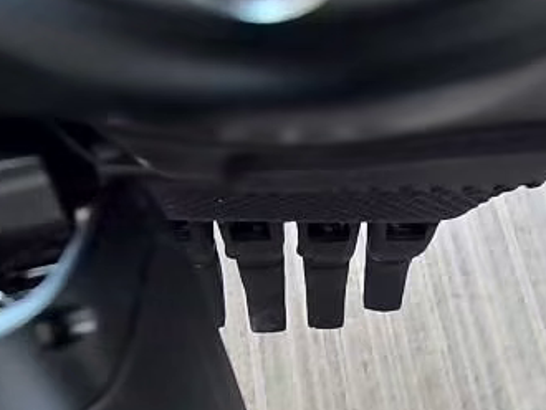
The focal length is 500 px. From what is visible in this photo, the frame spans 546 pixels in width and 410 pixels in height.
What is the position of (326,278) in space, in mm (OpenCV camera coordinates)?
(18, 25, 163)

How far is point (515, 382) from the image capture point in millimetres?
482

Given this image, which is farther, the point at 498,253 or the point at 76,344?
the point at 498,253

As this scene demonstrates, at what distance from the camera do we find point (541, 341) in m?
0.49

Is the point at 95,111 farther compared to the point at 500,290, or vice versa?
the point at 500,290

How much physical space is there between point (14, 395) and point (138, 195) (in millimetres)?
27

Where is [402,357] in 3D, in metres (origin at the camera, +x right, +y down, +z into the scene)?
(0.142, 0.168, 0.518)

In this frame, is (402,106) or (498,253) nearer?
(402,106)

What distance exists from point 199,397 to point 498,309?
0.53 meters

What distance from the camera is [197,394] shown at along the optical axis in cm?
6.4

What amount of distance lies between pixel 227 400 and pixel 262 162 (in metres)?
0.04

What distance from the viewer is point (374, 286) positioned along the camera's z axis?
0.17m

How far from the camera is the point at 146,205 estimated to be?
0.215ft

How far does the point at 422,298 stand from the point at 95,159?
52.3 centimetres

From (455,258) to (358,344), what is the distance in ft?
0.49

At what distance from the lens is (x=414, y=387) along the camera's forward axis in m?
0.50

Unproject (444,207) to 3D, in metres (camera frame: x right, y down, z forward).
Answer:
(0.030, 0.000, 0.084)

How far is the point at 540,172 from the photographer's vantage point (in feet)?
0.24

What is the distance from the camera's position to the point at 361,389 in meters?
0.51

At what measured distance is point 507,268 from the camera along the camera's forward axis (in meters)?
0.53

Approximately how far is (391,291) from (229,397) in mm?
109
